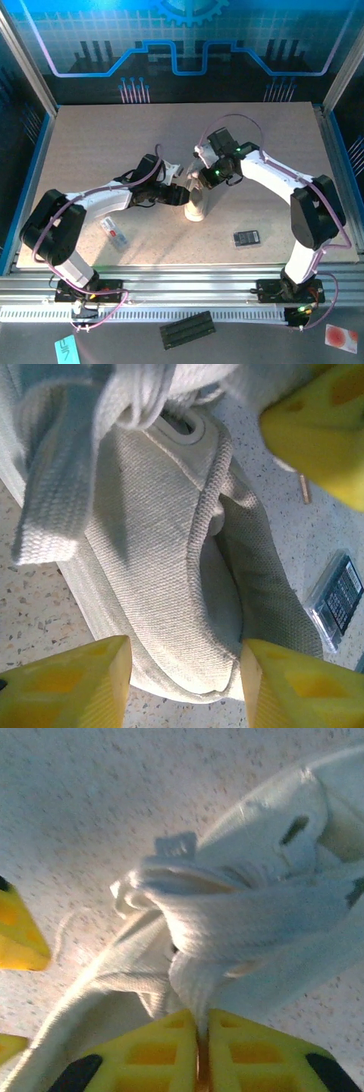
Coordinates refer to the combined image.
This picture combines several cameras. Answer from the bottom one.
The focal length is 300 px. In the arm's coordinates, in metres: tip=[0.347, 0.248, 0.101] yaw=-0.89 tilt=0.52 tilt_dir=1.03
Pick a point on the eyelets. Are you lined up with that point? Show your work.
Eyelets: at (295, 830)
Where the gripper would land: (229, 973)
Offset right in the picture ~ 0.034 m
Offset up in the picture ~ 0.070 m
Picture right, in the arm's axes = (cos(yaw), sin(yaw)) = (cos(-0.89), sin(-0.89)) = (0.629, -0.777)
Picture up, in the arm's axes = (-sin(yaw), cos(yaw)) = (0.777, 0.629)
Move = offset right * picture right + offset up * picture up = 0.034 * (0.629, -0.777) + 0.070 * (0.777, 0.629) = (0.076, 0.018) m
Target = tip + move = (0.347, 0.248) + (0.076, 0.018) = (0.423, 0.266) m
Length of the move = sqrt(0.076**2 + 0.018**2) = 0.078 m
Lined up (within 0.02 m)? 0.078 >= 0.02, so no
